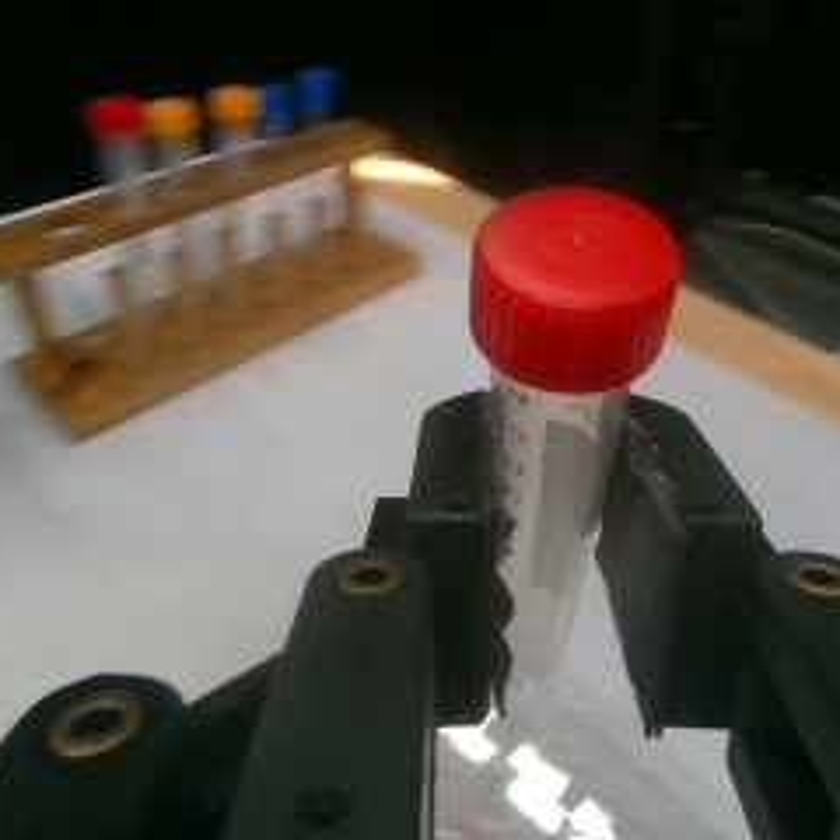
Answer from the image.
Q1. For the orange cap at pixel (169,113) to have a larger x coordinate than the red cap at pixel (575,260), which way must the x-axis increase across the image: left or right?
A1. left

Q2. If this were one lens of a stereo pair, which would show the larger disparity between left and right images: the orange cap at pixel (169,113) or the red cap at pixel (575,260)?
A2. the red cap

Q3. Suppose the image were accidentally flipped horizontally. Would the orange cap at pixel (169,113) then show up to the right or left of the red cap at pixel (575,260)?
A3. right

